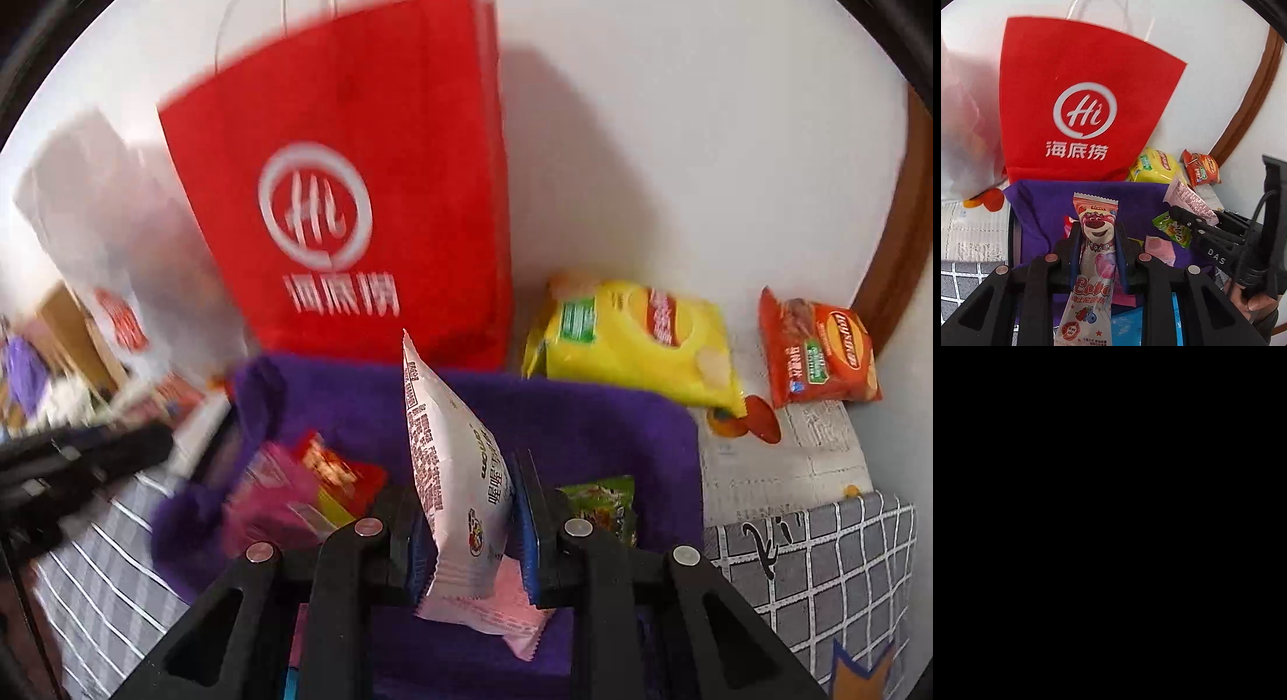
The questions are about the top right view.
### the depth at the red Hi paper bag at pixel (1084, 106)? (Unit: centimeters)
The depth is 19.6cm.

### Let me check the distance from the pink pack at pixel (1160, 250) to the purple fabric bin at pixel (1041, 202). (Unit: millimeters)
Best guess: 208mm.

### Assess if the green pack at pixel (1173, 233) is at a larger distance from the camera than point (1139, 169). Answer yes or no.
no

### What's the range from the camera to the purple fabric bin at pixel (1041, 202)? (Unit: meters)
The depth is 0.243m.

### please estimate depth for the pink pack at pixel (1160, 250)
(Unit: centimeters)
The camera is 23.7cm from the pink pack at pixel (1160, 250).

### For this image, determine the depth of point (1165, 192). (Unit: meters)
Somewhere near 0.345m.

